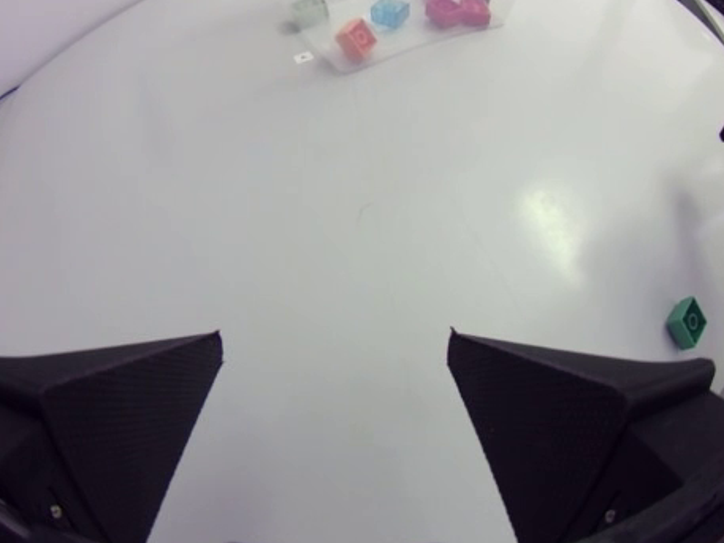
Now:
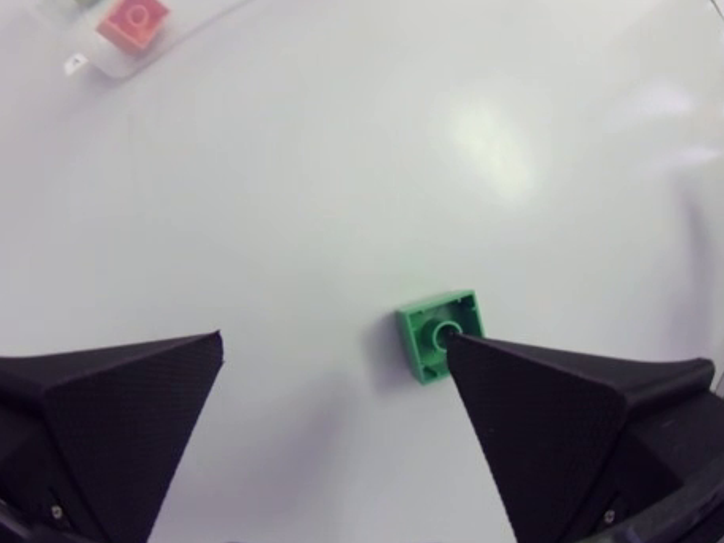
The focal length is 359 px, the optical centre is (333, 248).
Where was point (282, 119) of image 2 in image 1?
[450, 107]
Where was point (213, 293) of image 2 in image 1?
[413, 183]
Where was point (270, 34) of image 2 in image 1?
[437, 66]
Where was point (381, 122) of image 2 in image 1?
[502, 116]
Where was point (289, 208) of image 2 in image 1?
[457, 147]
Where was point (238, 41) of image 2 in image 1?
[419, 67]
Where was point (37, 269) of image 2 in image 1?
[273, 163]
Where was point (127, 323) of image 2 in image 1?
[350, 195]
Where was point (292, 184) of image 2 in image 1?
[458, 137]
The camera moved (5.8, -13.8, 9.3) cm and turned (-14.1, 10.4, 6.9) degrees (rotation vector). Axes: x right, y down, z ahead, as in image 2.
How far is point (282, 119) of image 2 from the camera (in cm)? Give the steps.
Same point in image 1: (450, 107)
Lens distortion: too large to triangulate
Depth by eye ≈ 16.7 cm
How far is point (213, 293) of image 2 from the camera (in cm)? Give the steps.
Same point in image 1: (413, 183)
Lens distortion: small
With the camera's turn undone = (413, 183) rotated by (14.1, -10.4, -6.9) degrees = (336, 82)
Parallax in y = 82 − 293 = -211 px
Pixels from centre = 82 − 248 = -166 px
Depth = (focal length × move down − pixels from centre × move ahead) ÷ parallax = (359 × (-13.8) − (-166) × 9.3) ÷ (-211) = (-4954.2 − (-1543.8)) ÷ (-211) = -3410.4 ÷ (-211) = 16.2 cm
